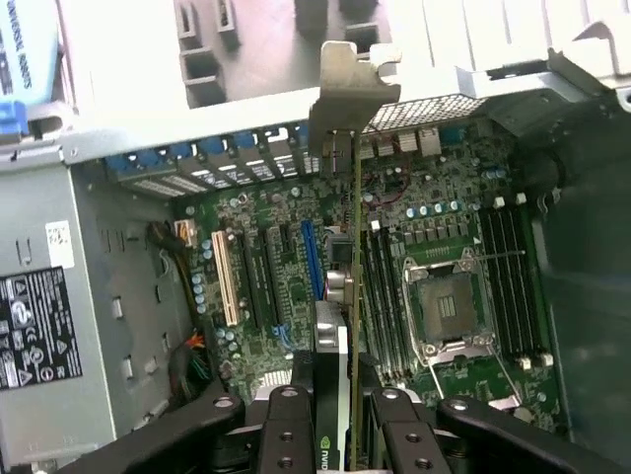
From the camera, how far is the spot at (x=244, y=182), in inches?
Roughly 13.8 inches

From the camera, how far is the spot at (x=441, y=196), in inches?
Roughly 14.2 inches

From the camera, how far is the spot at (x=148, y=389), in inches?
Roughly 10.4 inches

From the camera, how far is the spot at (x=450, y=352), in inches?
Roughly 13.8 inches

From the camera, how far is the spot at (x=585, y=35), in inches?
Roughly 9.0 inches

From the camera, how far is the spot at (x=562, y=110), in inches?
Roughly 9.8 inches

